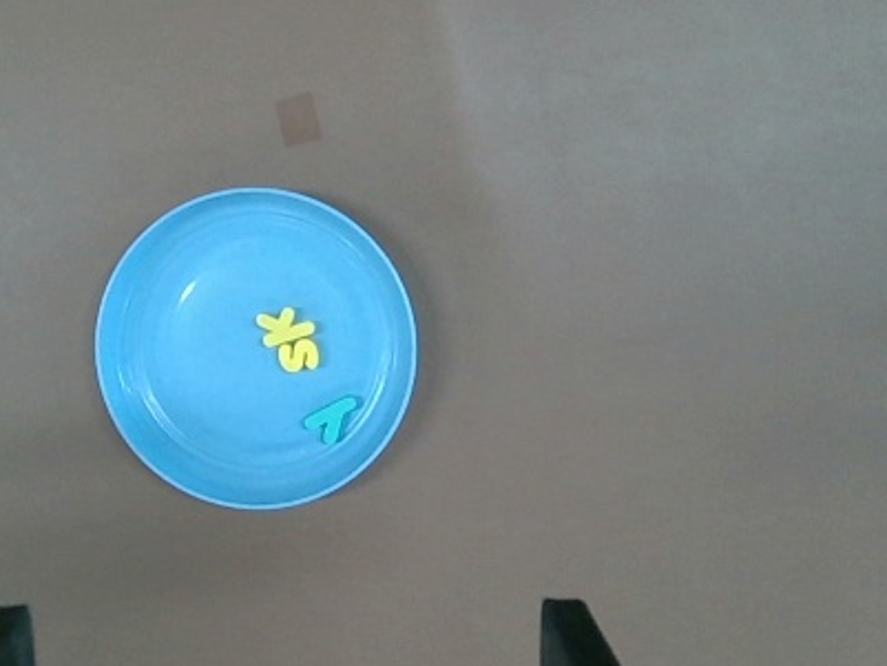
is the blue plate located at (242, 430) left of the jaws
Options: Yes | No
Yes
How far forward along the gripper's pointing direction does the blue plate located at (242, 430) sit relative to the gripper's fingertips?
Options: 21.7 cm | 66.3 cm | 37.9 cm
37.9 cm
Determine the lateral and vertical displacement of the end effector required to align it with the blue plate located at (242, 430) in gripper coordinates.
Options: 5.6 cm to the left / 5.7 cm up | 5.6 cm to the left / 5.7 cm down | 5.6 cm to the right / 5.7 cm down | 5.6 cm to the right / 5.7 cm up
5.6 cm to the left / 5.7 cm down
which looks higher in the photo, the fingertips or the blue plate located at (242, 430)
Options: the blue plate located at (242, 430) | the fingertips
the blue plate located at (242, 430)
